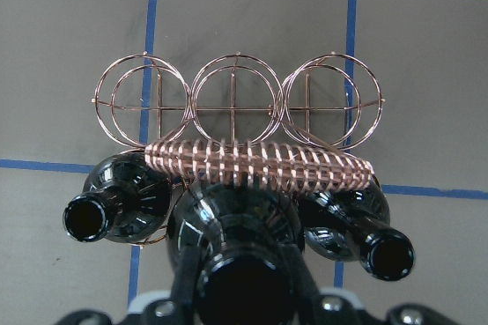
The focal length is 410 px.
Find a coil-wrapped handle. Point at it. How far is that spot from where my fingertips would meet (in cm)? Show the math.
Where the fingertips would meet: pixel (238, 271), depth ≈ 16.0 cm
Coil-wrapped handle: pixel (259, 163), depth ≈ 15.6 cm
Forward = object depth - fingertip depth = 15.6 - 16.0 = -0.4 cm
Right of the fingertips ≈ 0.8 cm
Down from the fingertips ≈ -4.3 cm
Straight-line distance = sqrt(forward^2 + right^2 + down^2) = sqrt((-0.4)^2 + 0.8^2 + (-4.3)^2) = 4.4 cm
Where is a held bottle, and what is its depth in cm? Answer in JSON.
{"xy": [246, 262], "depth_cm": 11.9}
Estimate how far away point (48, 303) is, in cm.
48.6
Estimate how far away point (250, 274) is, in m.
0.12
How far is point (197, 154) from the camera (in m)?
0.16
